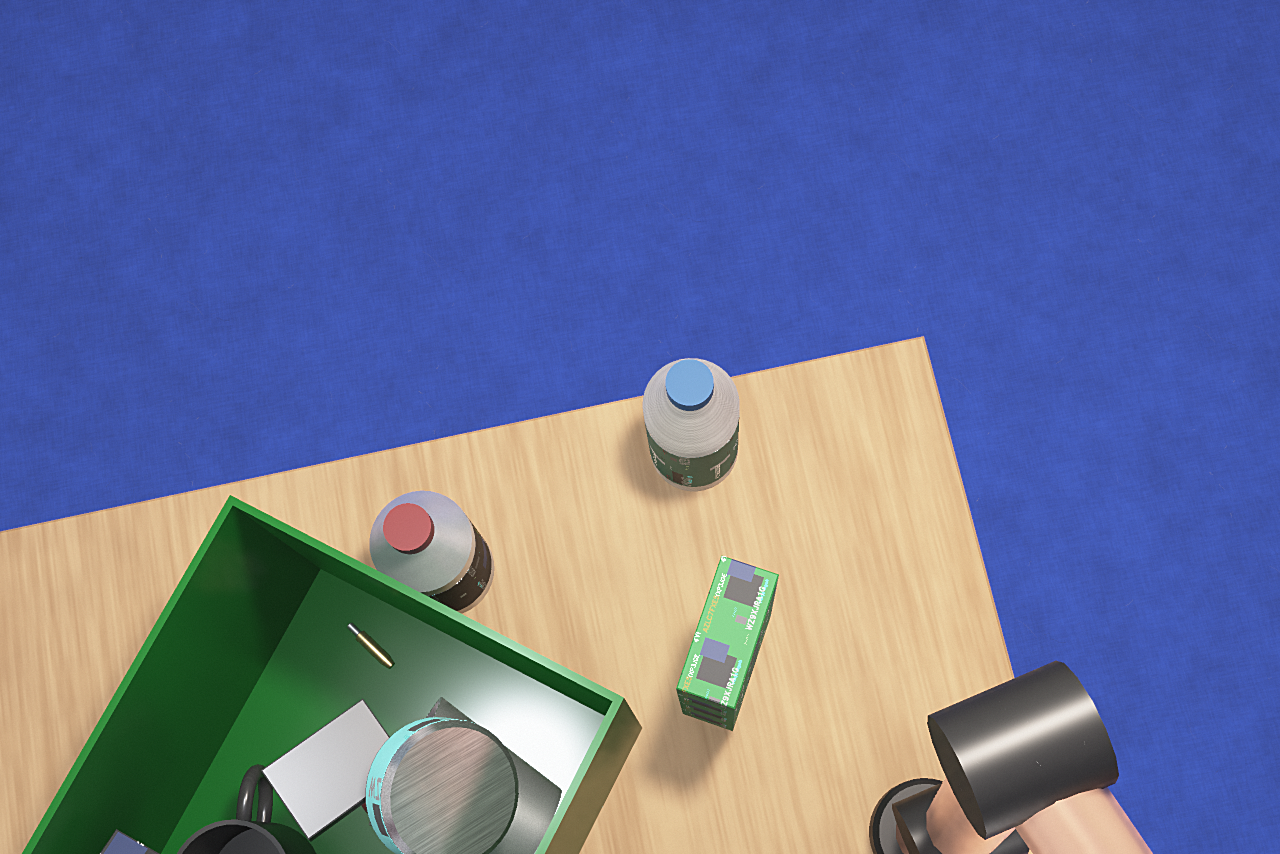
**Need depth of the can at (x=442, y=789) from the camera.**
It's roughly 36.9 inches from the lens.

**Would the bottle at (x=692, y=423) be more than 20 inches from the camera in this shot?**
Yes.

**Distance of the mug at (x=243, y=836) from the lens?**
Around 43.9 inches.

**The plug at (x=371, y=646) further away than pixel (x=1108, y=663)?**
No.

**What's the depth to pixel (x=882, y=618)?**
The camera is 44.9 inches from pixel (x=882, y=618).

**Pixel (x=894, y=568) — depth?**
45.2 inches, roughly.

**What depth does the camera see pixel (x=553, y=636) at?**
About 45.2 inches from the camera.

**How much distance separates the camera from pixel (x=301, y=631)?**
Looks like 45.4 inches.

